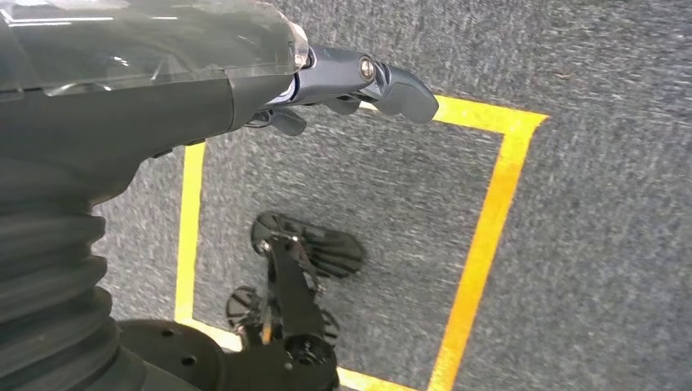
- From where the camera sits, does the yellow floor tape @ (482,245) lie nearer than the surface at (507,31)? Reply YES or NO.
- NO
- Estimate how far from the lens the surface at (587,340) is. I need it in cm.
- about 38.7 cm
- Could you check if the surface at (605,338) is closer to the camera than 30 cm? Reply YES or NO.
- NO
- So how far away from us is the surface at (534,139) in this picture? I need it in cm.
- about 35.6 cm
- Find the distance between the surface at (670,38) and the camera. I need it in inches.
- about 12.3 in
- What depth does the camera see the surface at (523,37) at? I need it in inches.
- about 13.3 in
